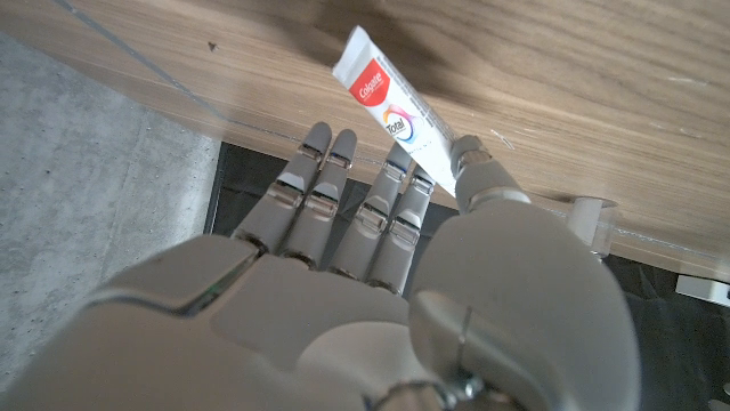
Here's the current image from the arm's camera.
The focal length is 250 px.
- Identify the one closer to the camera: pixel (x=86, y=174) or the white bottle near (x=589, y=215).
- The white bottle near (x=589, y=215).
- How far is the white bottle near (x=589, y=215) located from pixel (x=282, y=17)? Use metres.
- Around 0.346 metres.
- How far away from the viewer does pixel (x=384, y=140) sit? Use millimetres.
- Around 300 millimetres.
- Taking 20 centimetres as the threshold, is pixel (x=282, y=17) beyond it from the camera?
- No.
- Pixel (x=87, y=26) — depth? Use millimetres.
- Around 229 millimetres.
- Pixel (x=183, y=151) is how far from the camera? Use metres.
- Around 0.629 metres.
